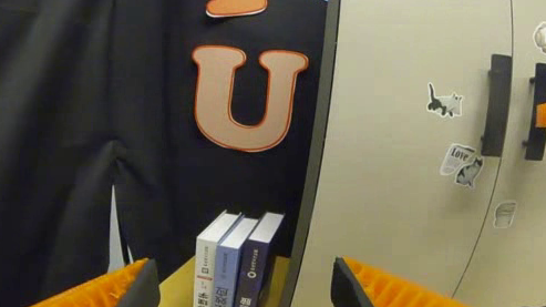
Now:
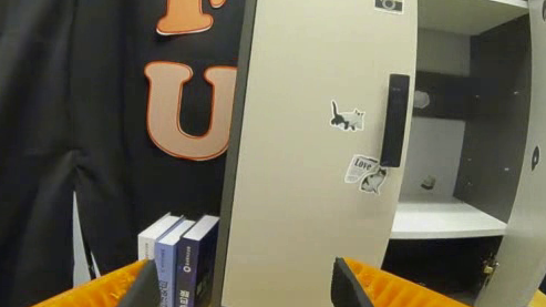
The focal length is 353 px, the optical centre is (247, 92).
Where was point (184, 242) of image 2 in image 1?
[250, 244]
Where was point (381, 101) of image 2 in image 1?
[480, 84]
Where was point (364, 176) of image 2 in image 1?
[460, 168]
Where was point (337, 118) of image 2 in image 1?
[434, 102]
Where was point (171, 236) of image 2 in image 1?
[233, 238]
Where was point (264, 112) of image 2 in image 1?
[354, 96]
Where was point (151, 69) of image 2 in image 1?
[199, 53]
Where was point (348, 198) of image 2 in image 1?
[442, 192]
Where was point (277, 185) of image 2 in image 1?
[366, 179]
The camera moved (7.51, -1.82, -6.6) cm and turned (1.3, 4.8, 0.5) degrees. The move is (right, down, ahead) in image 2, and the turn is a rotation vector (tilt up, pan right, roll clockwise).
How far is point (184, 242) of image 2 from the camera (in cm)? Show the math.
Match in image 1: (250, 244)
Lens distortion: too large to triangulate
Estimated depth ≈ 55.7 cm
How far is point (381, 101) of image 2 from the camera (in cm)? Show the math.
Match in image 1: (480, 84)
Lens distortion: too large to triangulate
Estimated depth ≈ 48.8 cm
